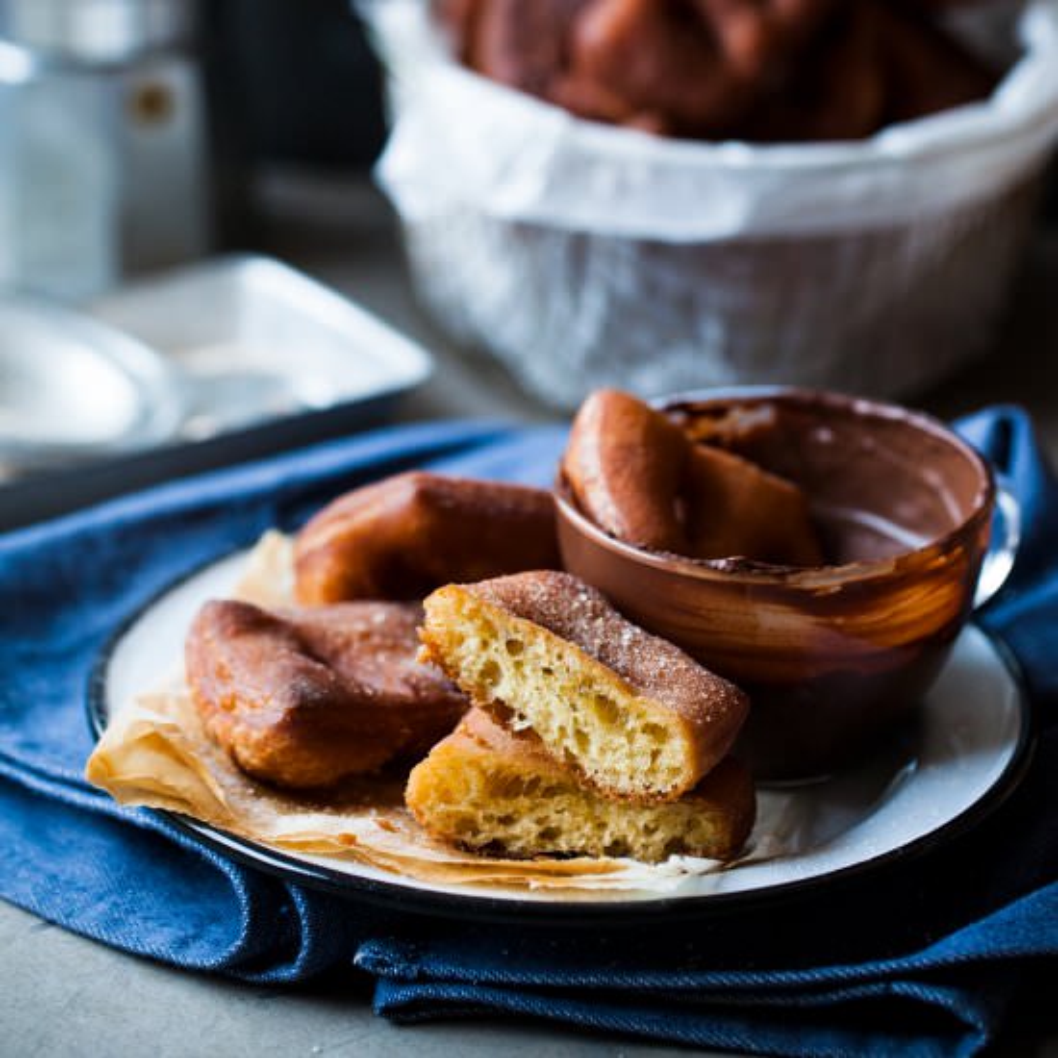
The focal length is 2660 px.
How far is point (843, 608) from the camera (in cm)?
65.5
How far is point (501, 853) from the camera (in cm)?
64.0
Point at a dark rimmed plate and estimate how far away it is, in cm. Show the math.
Pixel: (789, 822)
Opposite edges: (97, 730), (989, 806)
Apparent span = √((989 − 97)² + (806 − 730)²) = 895 px
True span ≈ 22.5 cm
Distance = focal length × true span ÷ apparent span = 2660 × 22.5 ÷ 895 = 66.9 cm
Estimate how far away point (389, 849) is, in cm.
63.2
